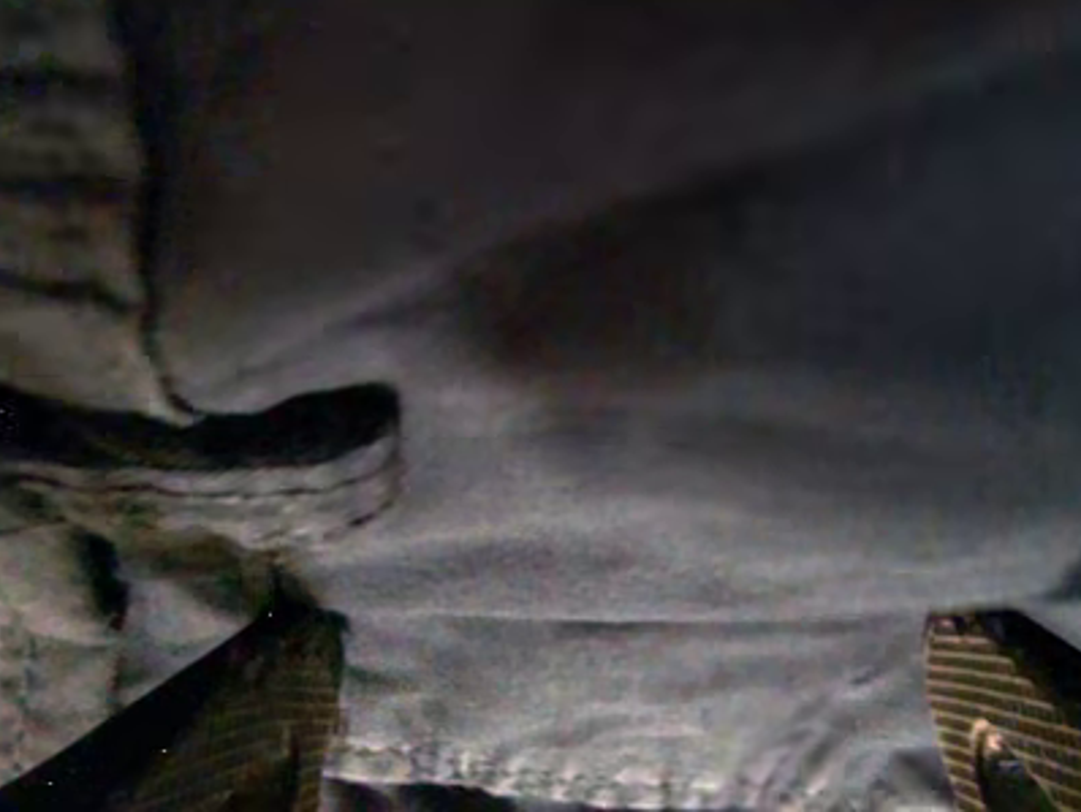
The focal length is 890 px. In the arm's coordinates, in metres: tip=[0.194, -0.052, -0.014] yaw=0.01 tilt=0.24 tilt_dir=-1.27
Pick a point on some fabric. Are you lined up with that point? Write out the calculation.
Fabric: at (628, 511)
Where the gripper would land: (620, 617)
Offset right in the image ≈ 0.001 m
Offset up in the image ≈ 0.020 m
Image right, in the arm's axes = (cos(yaw), sin(yaw)) = (cos(0.01), sin(0.01)) = (1.000, 0.010)
Image up, in the arm's axes = (-sin(yaw), cos(yaw)) = (-0.010, 1.000)
Move = offset right · image right + offset up · image up = 0.001 · (1.000, 0.010) + 0.020 · (-0.010, 1.000) = (0.001, 0.020) m
New position = tip + move = (0.194, -0.052) + (0.001, 0.020) = (0.195, -0.032) m
Distance to move = √(0.001² + 0.020²) = 0.02002 m
Lined up (within 0.02 m)? 0.02002 ≥ 0.02, so no
